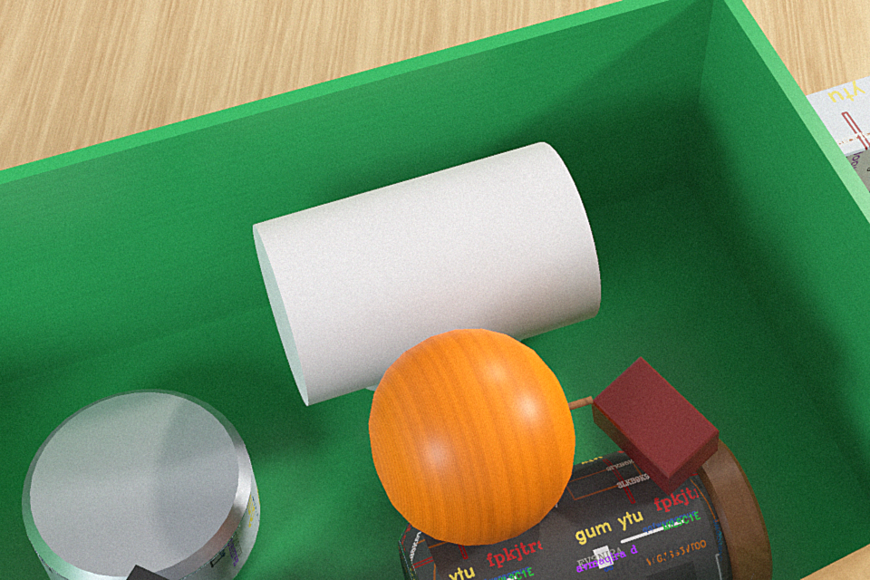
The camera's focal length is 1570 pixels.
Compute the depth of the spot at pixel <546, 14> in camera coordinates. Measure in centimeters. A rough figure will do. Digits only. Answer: 77
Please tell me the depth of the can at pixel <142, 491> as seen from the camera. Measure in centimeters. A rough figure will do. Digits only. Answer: 58
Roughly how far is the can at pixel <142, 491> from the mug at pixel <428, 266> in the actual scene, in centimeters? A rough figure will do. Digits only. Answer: 14
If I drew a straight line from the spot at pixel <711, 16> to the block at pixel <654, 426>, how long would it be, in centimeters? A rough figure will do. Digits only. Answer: 18
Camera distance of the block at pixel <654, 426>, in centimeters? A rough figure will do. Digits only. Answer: 52
